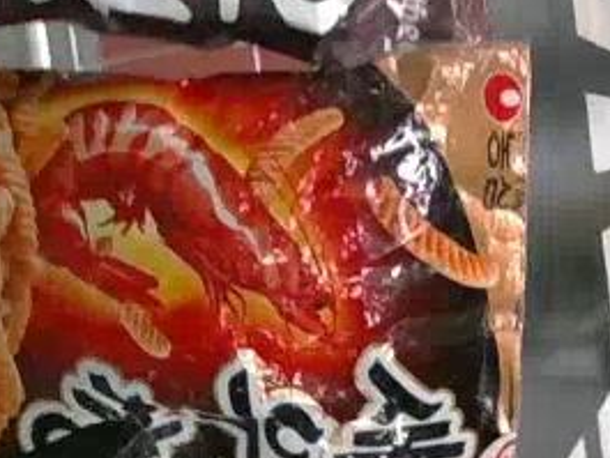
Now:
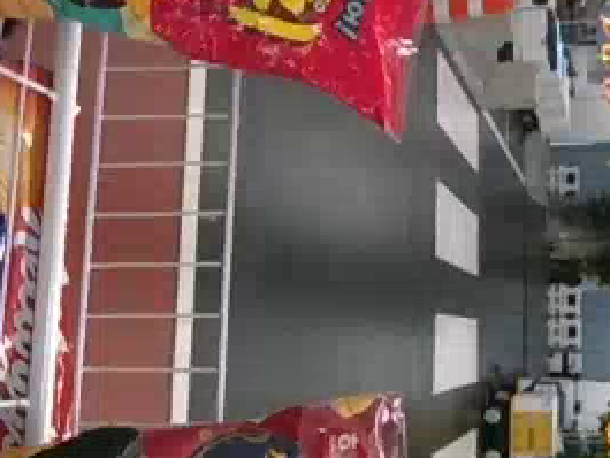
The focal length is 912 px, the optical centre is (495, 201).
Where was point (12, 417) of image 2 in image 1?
out of view
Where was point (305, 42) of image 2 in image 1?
out of view
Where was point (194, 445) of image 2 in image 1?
out of view
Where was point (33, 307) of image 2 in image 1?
out of view
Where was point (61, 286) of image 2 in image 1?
out of view
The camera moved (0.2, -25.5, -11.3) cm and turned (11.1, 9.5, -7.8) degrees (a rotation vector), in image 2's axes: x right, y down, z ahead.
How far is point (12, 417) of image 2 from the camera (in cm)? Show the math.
Match in image 1: out of view, so can't triangulate
Depth by eye ≈ 45.1 cm
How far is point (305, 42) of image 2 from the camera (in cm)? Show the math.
Match in image 1: out of view, so can't triangulate
Depth by eye ≈ 44.0 cm
